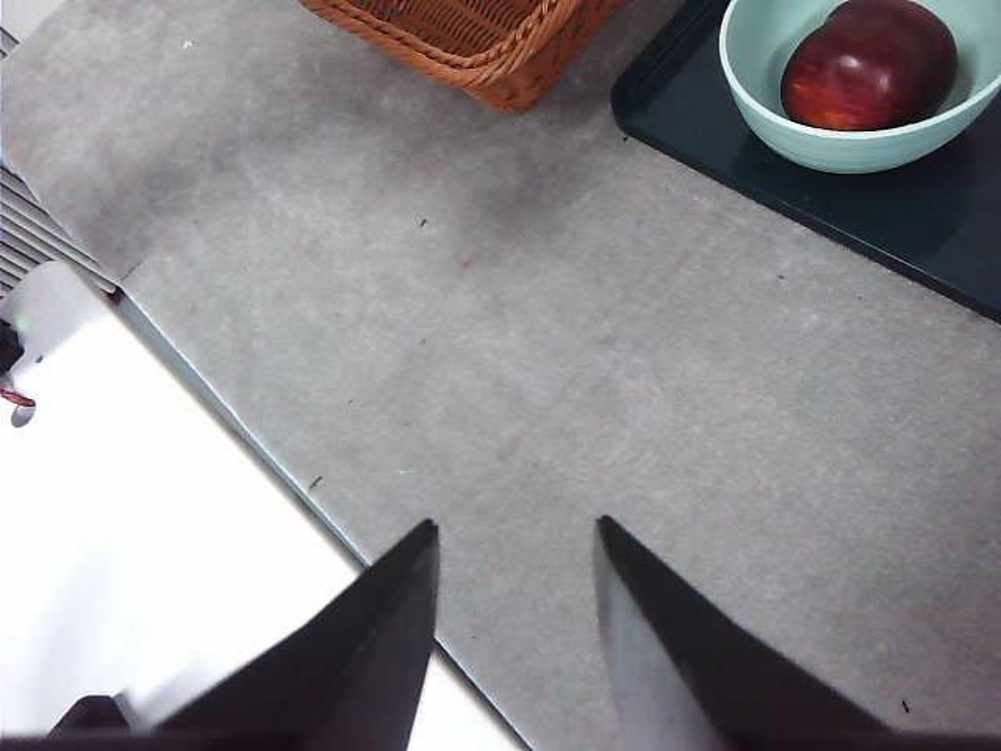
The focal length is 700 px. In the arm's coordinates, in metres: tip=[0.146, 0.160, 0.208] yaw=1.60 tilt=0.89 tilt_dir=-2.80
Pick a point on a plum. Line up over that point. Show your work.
Plum: at (868, 66)
Spot straight below the gripper: (677, 648)
Offset right in the picture ≈ 0.106 m
Offset up in the picture ≈ 0.215 m
Picture right, in the arm's axes = (cos(yaw), sin(yaw)) = (cos(1.60), sin(1.60)) = (-0.029, 1.000)
Picture up, in the arm's axes = (-sin(yaw), cos(yaw)) = (-1.000, -0.029)
Move = offset right * picture right + offset up * picture up = 0.106 * (-0.029, 1.000) + 0.215 * (-1.000, -0.029) = (-0.218, 0.100) m
New position = tip + move = (0.146, 0.160) + (-0.218, 0.100) = (-0.072, 0.260) m
Length of the move = sqrt((-0.218)^2 + 0.100^2) = 0.240 m
Lined up already (within 0.02 m)? 0.240 >= 0.02, so no
